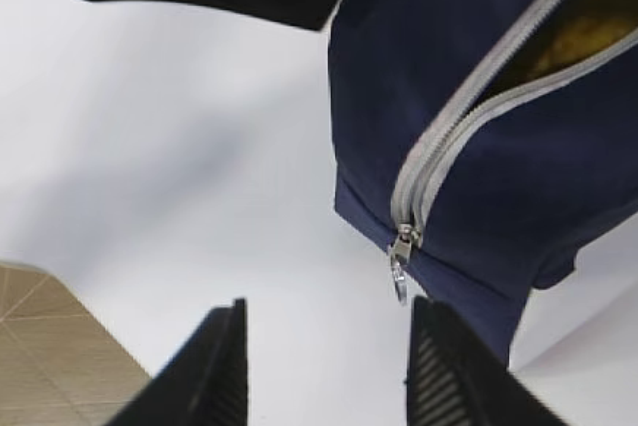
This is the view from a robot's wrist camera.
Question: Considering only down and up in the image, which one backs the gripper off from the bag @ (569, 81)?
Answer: down

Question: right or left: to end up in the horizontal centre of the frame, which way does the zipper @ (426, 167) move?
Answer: left

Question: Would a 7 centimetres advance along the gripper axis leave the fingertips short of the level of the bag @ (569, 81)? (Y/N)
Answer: Y

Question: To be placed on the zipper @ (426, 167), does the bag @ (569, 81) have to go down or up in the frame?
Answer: down

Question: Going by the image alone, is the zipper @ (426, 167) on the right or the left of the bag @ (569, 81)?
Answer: left

